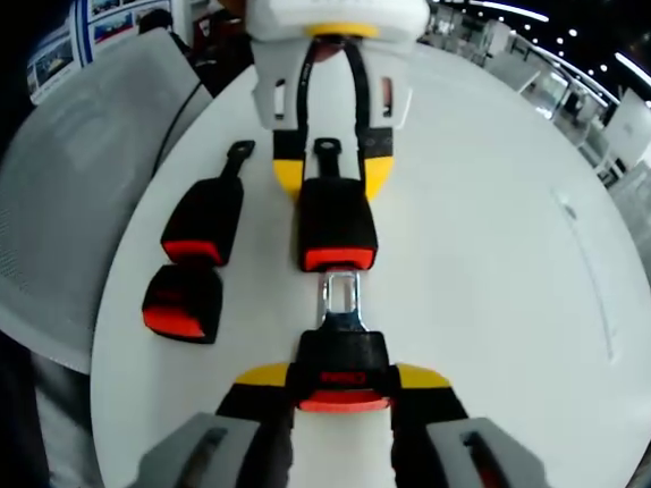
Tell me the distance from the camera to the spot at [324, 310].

14.5 cm

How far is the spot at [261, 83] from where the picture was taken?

11.4 cm

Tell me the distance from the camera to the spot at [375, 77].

11.6 cm

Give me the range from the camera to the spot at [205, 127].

27.5 cm

